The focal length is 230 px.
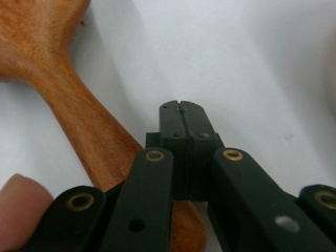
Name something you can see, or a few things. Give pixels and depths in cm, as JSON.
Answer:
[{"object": "brush handle", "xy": [83, 126], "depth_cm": 9.4}]

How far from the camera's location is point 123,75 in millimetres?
121

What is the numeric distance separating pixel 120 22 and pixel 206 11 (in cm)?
4.9

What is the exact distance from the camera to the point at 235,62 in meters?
0.120

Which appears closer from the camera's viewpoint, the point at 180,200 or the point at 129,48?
the point at 180,200

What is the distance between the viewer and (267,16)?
12.6 centimetres

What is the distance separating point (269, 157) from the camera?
0.354 feet

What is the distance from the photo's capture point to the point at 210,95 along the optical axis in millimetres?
117

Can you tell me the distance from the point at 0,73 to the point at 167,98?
7.6cm

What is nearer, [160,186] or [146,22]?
[160,186]

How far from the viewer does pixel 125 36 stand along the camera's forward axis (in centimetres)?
12.7

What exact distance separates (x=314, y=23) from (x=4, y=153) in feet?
0.579

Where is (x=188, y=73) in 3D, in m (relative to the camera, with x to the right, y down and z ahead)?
(0.011, -0.027, 0.120)

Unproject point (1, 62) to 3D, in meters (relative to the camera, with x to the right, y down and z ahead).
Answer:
(-0.071, -0.027, 0.095)

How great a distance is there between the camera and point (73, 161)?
4.38 inches

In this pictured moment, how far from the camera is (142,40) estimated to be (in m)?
0.126

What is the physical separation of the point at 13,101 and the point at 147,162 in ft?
0.314

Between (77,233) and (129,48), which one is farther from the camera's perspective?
(129,48)
